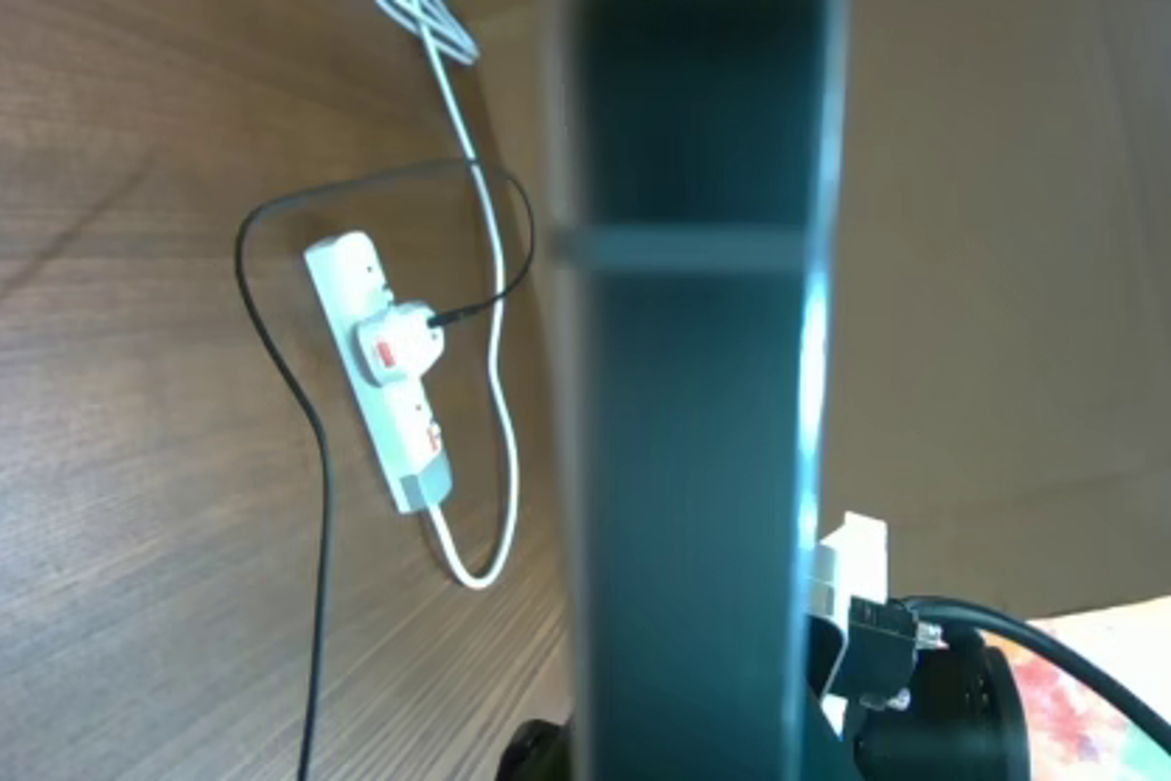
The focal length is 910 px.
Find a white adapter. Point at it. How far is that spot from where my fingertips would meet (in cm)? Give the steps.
Where the fingertips would meet: pixel (702, 696), depth ≈ 9.5 cm
White adapter: pixel (388, 344), depth ≈ 61.7 cm
Forward = object depth − fingertip depth = 61.7 − 9.5 = 52.2 cm
Right of the fingertips ≈ -21.8 cm
Down from the fingertips ≈ -5.4 cm
Total distance = √(forward² + right² + down²) = √(52.2² + (-21.8)² + (-5.4)²) = 56.8 cm
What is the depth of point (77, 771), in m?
0.381
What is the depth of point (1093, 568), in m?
0.985
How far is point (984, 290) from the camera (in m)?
0.960
